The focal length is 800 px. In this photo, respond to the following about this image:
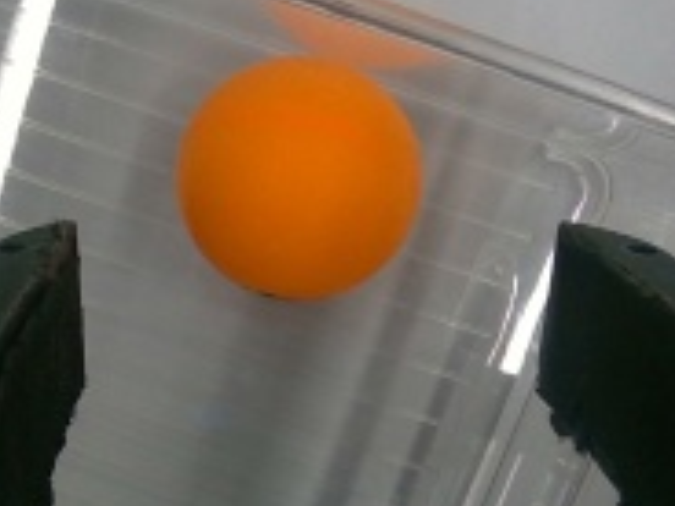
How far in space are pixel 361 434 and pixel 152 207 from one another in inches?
2.59

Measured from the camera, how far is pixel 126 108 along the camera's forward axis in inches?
6.23

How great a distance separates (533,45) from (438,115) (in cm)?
2.2

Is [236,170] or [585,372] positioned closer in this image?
[585,372]

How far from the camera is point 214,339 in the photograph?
0.554ft

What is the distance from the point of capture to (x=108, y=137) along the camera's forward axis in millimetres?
159

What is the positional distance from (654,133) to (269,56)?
0.253 ft

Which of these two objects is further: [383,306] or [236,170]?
[383,306]

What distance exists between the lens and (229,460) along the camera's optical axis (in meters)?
0.17

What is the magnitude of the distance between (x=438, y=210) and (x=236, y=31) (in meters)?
0.05

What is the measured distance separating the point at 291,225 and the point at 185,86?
52 millimetres

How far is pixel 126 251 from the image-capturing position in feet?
0.54

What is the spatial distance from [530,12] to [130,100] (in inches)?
3.17

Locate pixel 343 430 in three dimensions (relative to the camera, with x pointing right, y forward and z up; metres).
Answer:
(0.001, 0.173, -0.038)

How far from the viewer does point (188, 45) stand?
15.6 centimetres

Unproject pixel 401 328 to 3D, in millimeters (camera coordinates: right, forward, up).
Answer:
(13, 169, -16)

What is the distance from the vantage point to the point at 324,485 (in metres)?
0.18

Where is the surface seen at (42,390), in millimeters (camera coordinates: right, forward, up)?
(-32, 82, -15)

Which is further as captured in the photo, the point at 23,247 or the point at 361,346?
the point at 361,346

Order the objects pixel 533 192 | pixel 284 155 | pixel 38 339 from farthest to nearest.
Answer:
1. pixel 533 192
2. pixel 284 155
3. pixel 38 339

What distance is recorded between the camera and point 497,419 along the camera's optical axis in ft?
0.57

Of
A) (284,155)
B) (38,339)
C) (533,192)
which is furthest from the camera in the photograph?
(533,192)

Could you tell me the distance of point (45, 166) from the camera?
16.0 cm
